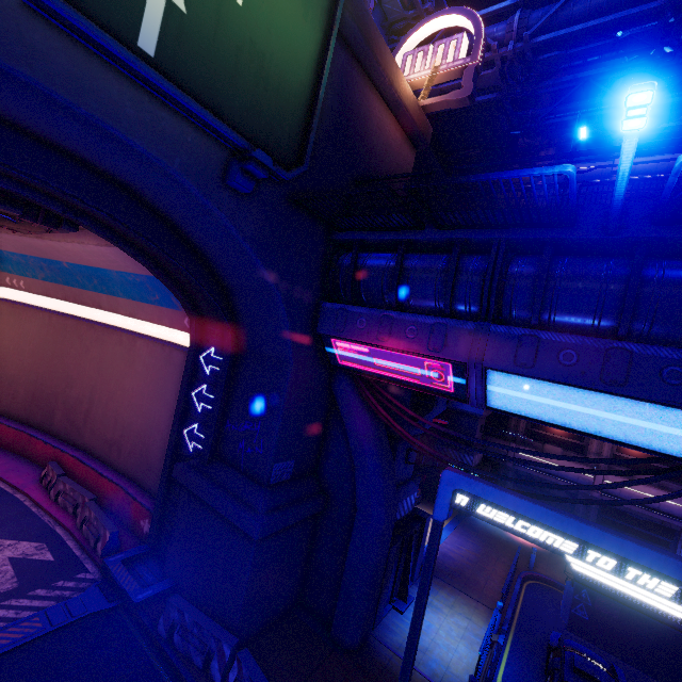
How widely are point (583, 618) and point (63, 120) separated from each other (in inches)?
458

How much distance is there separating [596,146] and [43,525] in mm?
41809

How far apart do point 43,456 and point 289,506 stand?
49.3 ft

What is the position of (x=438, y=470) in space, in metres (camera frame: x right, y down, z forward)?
(6.73, 8.94, 23.55)

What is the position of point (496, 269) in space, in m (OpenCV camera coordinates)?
(3.52, -1.63, 7.75)

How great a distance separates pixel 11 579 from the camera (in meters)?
10.7

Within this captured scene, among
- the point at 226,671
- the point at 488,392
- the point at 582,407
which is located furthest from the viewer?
the point at 226,671

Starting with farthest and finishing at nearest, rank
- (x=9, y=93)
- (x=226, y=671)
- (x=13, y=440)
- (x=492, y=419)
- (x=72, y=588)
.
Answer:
1. (x=492, y=419)
2. (x=13, y=440)
3. (x=72, y=588)
4. (x=226, y=671)
5. (x=9, y=93)

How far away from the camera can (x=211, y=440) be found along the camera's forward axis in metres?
11.5

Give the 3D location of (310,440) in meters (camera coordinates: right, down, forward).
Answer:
(-1.04, 3.40, 11.62)

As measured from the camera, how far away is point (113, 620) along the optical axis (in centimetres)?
1005

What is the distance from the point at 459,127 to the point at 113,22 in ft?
65.2

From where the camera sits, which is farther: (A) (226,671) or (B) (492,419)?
(B) (492,419)

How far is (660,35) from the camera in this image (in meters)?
11.3

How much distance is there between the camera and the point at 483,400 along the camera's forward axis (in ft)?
27.8

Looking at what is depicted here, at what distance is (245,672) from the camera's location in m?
8.38

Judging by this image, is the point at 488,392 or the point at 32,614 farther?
the point at 32,614

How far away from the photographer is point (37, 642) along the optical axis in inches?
355

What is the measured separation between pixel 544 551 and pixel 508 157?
78.2 feet

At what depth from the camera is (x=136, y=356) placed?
52.3ft

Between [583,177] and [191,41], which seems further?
[583,177]

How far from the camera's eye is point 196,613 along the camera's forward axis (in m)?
9.64

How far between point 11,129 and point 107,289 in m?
10.8
